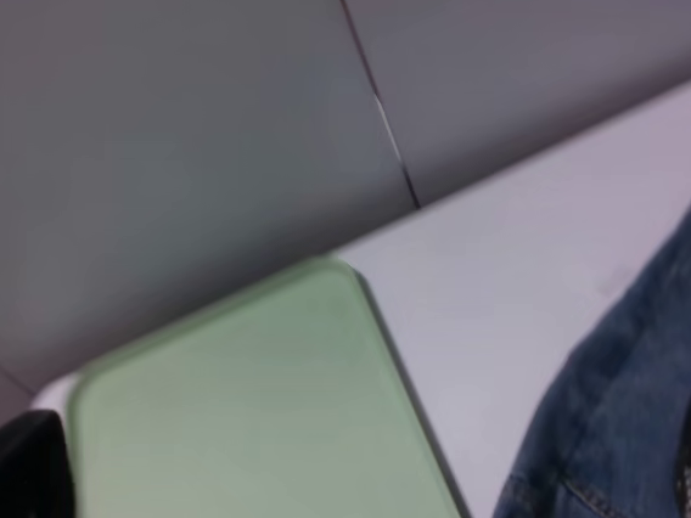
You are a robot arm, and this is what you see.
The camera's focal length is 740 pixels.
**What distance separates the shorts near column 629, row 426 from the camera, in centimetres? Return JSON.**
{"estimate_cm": 43.1}

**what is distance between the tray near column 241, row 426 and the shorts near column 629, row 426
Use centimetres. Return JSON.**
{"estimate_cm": 26.0}

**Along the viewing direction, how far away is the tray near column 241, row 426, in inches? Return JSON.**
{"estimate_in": 20.9}

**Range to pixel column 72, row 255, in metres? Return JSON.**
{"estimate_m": 0.581}

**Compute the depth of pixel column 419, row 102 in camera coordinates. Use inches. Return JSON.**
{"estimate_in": 22.2}

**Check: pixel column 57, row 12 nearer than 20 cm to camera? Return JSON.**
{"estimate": false}

